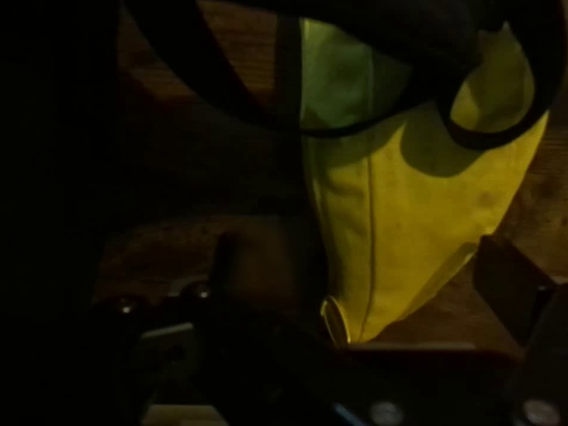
Input: What is the distance between the camera and the spot at (557, 245)?
Output: Somewhere near 22.2 centimetres.
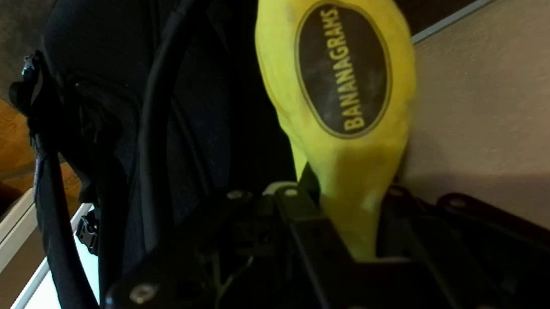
Input: What is the distance between the camera and the backpack at pixel (105, 51)?
Output: Somewhere near 37.5 centimetres.
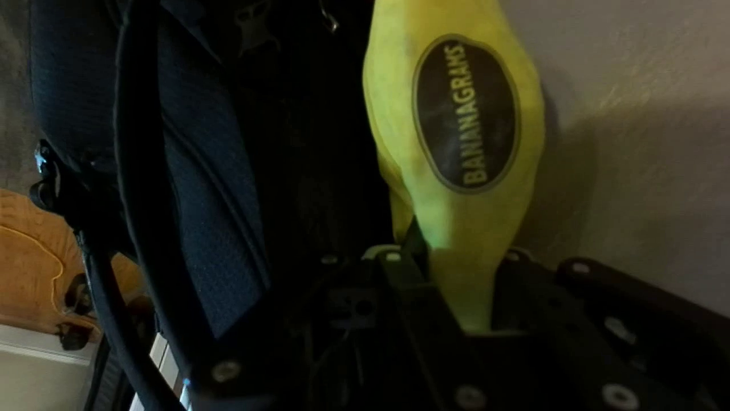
Input: What is the distance between the camera and the spot at (350, 322)?
Output: Somewhere near 11.9 centimetres.
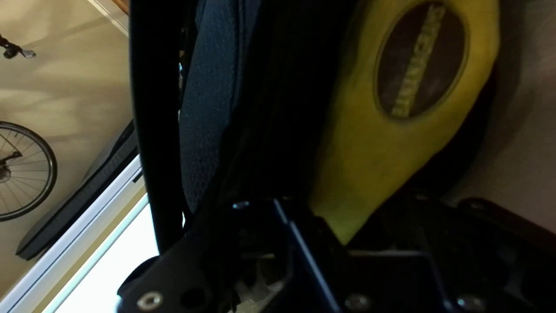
Input: What is the distance between the camera and the purse at pixel (400, 143)?
Output: Somewhere near 12.3 centimetres.
